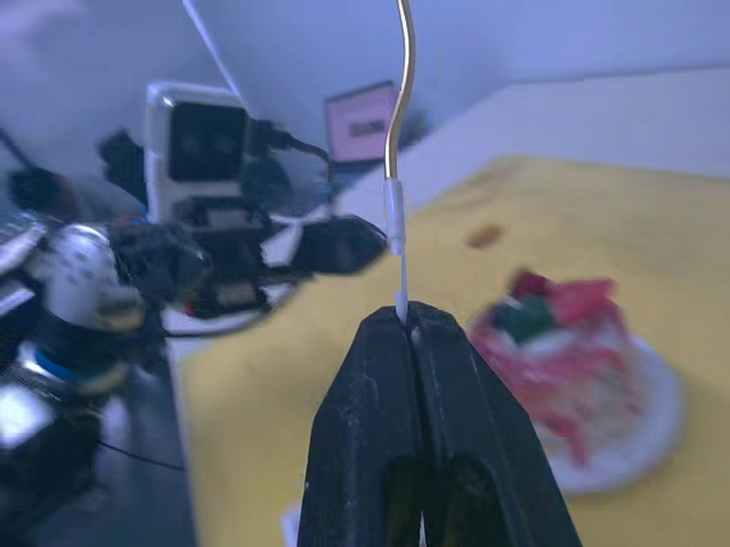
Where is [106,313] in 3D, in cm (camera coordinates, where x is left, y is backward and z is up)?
(17.9, -31.3, -2.8)

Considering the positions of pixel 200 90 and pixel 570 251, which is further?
pixel 570 251

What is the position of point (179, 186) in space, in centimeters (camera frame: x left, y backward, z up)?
(9.7, -23.8, 4.7)

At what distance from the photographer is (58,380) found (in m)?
0.314

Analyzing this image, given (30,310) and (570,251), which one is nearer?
(30,310)

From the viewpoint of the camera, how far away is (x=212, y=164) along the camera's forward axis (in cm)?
24.3

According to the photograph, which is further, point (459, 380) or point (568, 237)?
point (568, 237)

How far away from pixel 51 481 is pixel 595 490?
0.358 metres

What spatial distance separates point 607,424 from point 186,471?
31.0 cm

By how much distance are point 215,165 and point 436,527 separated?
0.224 m

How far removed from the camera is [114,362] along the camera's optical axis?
1.102 feet

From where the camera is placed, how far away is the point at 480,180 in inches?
21.44

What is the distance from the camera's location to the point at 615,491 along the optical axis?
0.724 ft

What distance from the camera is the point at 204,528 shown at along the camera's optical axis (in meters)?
0.311

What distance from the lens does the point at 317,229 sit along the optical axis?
0.719 feet

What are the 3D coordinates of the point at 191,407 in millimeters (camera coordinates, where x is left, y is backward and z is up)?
(166, -434, -129)

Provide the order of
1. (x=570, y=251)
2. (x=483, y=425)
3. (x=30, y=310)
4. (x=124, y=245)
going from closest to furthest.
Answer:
(x=483, y=425)
(x=124, y=245)
(x=30, y=310)
(x=570, y=251)

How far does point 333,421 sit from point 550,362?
0.184 metres

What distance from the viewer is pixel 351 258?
20.7 centimetres

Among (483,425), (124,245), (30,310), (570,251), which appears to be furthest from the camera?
(570,251)

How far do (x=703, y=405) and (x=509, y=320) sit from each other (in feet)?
0.377

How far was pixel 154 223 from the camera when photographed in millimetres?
229

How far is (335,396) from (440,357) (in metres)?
0.018
